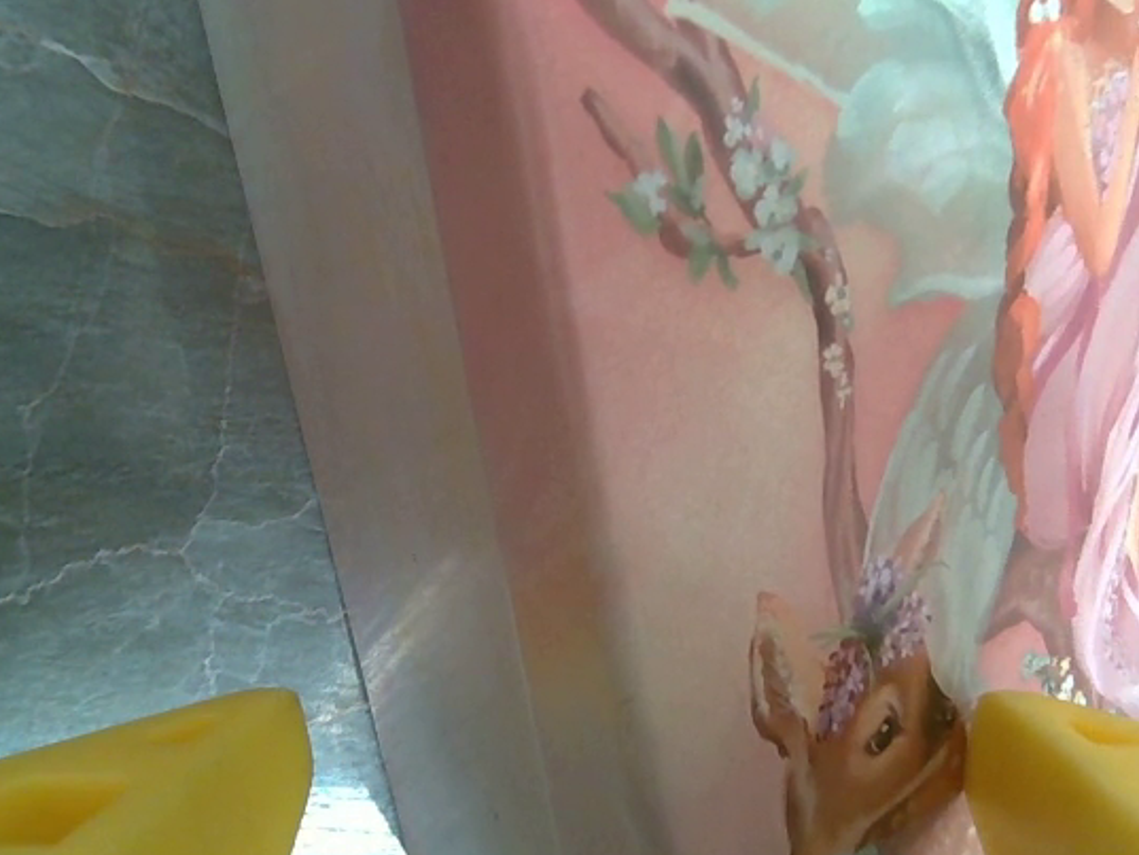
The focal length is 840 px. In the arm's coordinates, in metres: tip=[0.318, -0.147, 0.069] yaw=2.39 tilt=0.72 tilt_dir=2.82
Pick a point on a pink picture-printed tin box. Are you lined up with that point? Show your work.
Pink picture-printed tin box: at (877, 240)
Spot straight below the gripper: (634, 730)
Offset right in the image ≈ 0.008 m
Offset up in the image ≈ 0.053 m
Image right, in the arm's axes = (cos(yaw), sin(yaw)) = (cos(2.39), sin(2.39)) = (-0.731, 0.683)
Image up, in the arm's axes = (-sin(yaw), cos(yaw)) = (-0.683, -0.731)
Move = offset right × image right + offset up × image up = 0.008 × (-0.731, 0.683) + 0.053 × (-0.683, -0.731) = (-0.042, -0.033) m
Goal = tip + move = (0.318, -0.147) + (-0.042, -0.033) = (0.276, -0.180) m
Length of the move = √((-0.042)² + (-0.033)²) = 0.053 m
Lined up (within 0.02 m)? 0.053 ≥ 0.02, so no
